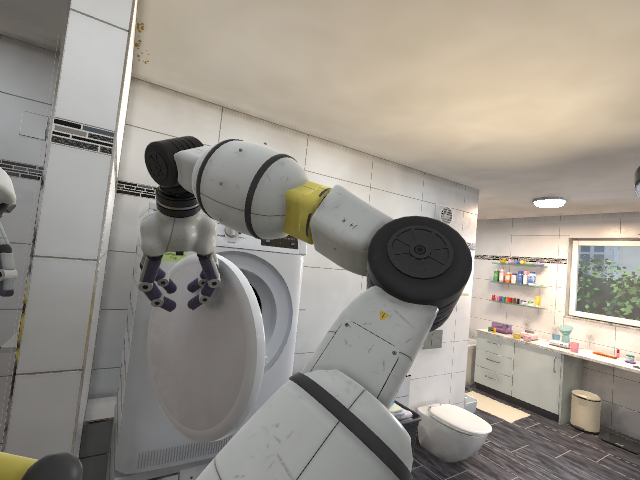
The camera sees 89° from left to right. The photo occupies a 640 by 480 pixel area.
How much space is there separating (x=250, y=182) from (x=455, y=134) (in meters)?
1.94

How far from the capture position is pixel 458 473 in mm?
2537

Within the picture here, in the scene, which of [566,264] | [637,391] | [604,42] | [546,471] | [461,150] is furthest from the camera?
[566,264]

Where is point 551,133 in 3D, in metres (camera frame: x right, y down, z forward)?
(1.351, -0.621, 1.914)

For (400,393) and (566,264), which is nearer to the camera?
(400,393)

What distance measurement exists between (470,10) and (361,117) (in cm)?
90.8

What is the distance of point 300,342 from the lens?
227.3 cm

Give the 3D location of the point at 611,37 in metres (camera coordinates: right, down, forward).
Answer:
(1.007, -0.700, 1.133)

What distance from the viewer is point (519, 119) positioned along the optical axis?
5.850ft

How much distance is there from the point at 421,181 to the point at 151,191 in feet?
7.06

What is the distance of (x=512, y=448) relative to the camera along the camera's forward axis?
2.99 metres

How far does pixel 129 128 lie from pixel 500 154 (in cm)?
235.8

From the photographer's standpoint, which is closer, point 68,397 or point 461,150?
point 68,397

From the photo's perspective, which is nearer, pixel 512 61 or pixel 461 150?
pixel 512 61

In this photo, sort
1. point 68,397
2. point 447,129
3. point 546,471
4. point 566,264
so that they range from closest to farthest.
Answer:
1. point 68,397
2. point 447,129
3. point 546,471
4. point 566,264

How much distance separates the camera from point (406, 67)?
55.84 inches

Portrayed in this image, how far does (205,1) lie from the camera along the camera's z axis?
115.2 centimetres

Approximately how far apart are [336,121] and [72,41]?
55.29 inches

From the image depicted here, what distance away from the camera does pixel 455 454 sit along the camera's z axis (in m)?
2.56

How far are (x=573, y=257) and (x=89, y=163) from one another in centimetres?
499.3

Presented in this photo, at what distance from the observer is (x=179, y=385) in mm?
852

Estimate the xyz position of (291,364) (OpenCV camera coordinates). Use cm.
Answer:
(-11.4, 49.7, 131.0)

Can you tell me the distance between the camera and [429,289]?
34.7 cm
